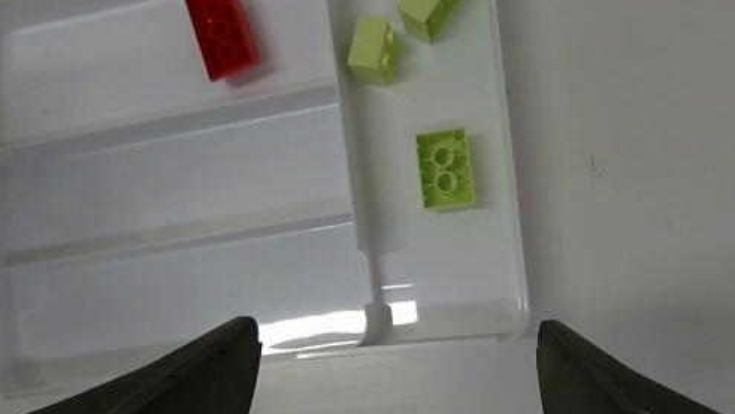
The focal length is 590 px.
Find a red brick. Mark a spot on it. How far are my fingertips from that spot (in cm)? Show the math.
Where the fingertips would meet: pixel (394, 332), depth ≈ 14.9 cm
Red brick: pixel (223, 30), depth ≈ 38.1 cm
Ahead = object depth - fingertip depth = 38.1 - 14.9 = 23.2 cm
Right of the fingertips ≈ -12.1 cm
Down from the fingertips ≈ -16.7 cm
Straight-line distance = √(ahead² + right² + down²) = √(23.2² + (-12.1)² + (-16.7)²) = 31.0 cm
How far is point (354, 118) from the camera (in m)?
0.383
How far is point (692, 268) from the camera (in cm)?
34.8
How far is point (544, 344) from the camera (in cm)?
14.1
